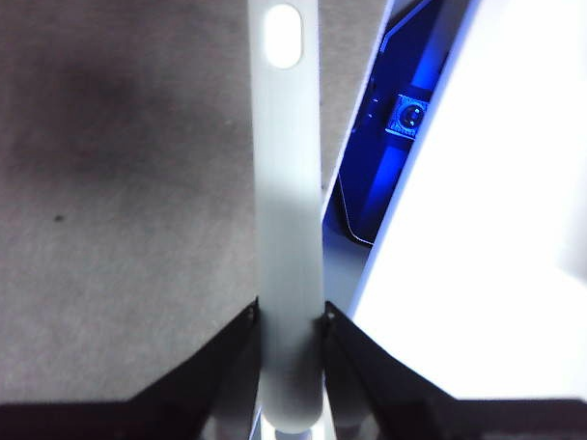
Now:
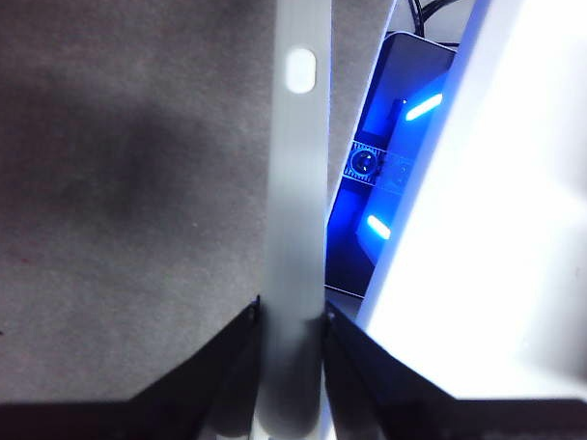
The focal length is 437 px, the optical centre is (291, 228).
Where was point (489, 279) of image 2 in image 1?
[513, 176]
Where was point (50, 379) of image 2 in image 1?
[103, 261]
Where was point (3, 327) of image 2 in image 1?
[63, 212]
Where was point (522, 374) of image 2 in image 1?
[545, 275]
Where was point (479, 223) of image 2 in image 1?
[503, 119]
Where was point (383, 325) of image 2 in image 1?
[404, 221]
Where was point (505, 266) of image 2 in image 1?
[529, 164]
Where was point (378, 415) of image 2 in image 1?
on the gripper
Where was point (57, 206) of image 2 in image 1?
[106, 102]
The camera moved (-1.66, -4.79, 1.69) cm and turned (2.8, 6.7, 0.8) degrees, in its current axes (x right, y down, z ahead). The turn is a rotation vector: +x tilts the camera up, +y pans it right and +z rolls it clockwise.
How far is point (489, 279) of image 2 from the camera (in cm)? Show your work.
In image 1: (513, 176)
Lens distortion: small
With the camera's turn undone = (513, 176) rotated by (-2.8, -6.7, -0.8) degrees = (451, 197)
Parallax in y = 197 - 279 = -82 px
Pixels from centre = 197 - 228 = -31 px
Depth = (focal length × move down - pixels from centre × move ahead) / parallax = (437 × (-4.79) - (-31) × 1.69) / (-82) = (-2093.23 - (-52.39)) / (-82) = -2040.84 / (-82) = 24.9 cm
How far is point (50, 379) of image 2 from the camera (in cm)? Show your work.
In image 1: (103, 261)
Lens distortion: small
With the camera's turn undone = (103, 261) rotated by (-2.8, -6.7, -0.8) degrees = (38, 288)
Parallax in y = 288 - 379 = -91 px
Pixels from centre = 288 - 228 = 60 px
Depth = (focal length × move down - pixels from centre × move ahead) / parallax = (437 × (-4.79) - 60 × 1.69) / (-91) = (-2093.23 - 101.4) / (-91) = -2194.63 / (-91) = 24.1 cm
